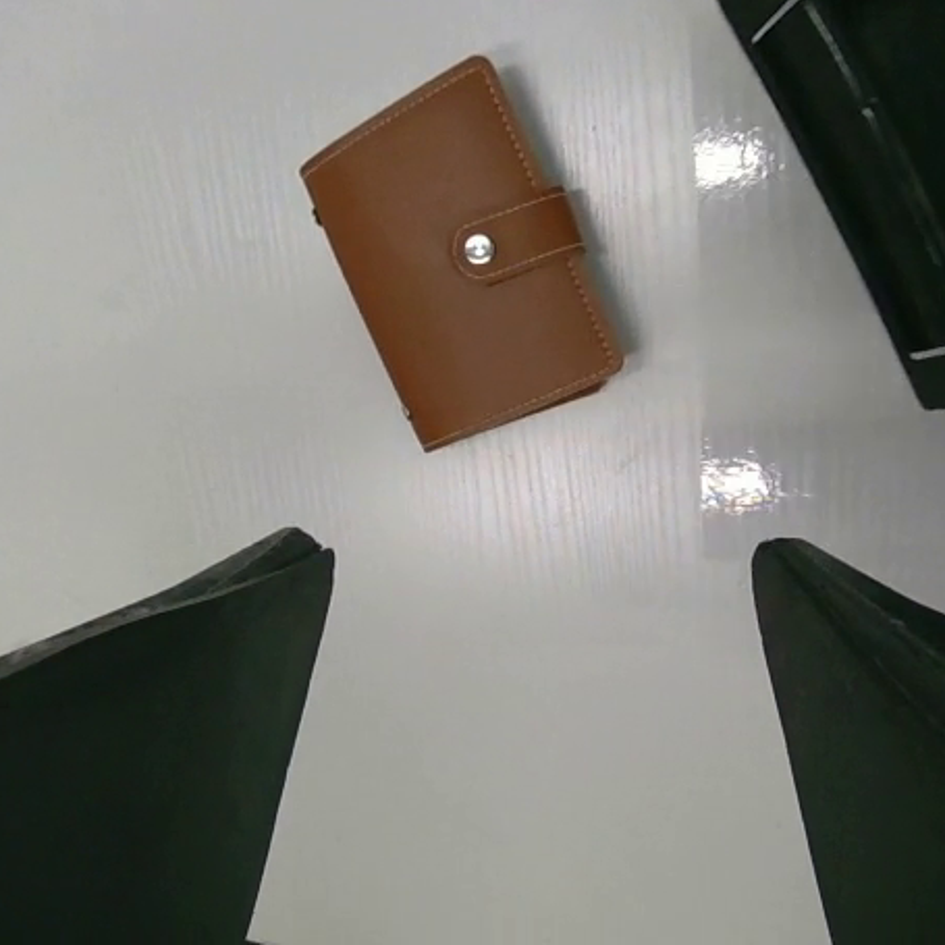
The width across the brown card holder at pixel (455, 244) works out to 8.1 centimetres.
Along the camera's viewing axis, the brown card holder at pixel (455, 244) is 25.8 centimetres out.
